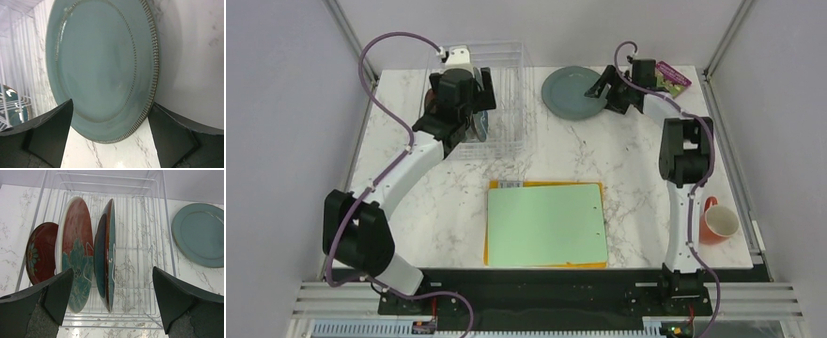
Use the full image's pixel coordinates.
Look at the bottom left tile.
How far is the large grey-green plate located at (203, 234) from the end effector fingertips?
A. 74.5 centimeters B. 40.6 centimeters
B. 40.6 centimeters
